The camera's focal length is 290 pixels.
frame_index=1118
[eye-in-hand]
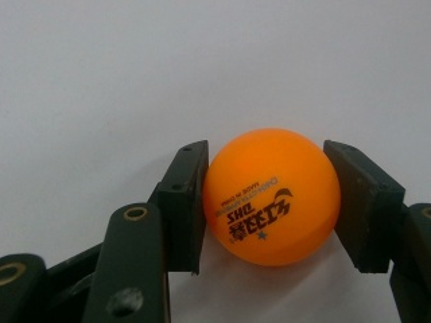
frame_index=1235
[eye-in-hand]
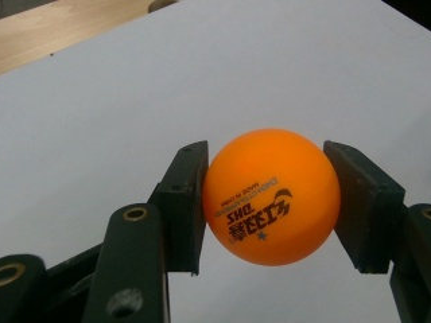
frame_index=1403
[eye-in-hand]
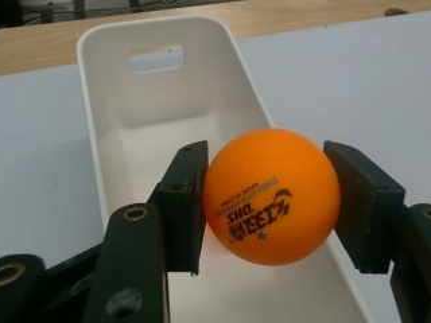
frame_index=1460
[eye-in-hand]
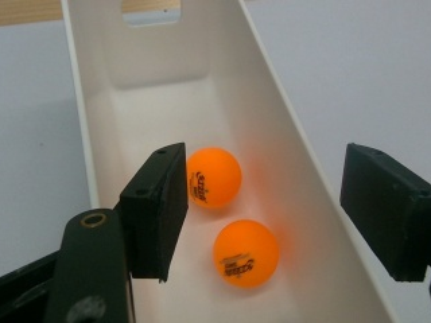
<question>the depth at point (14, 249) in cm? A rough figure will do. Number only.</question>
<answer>20</answer>
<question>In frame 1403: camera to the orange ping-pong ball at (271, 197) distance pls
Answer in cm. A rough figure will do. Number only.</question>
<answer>8</answer>
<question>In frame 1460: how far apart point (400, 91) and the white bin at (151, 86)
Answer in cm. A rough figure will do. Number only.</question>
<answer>24</answer>
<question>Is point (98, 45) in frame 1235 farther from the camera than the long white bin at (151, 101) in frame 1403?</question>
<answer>Yep</answer>
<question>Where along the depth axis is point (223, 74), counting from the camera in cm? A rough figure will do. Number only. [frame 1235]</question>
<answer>30</answer>
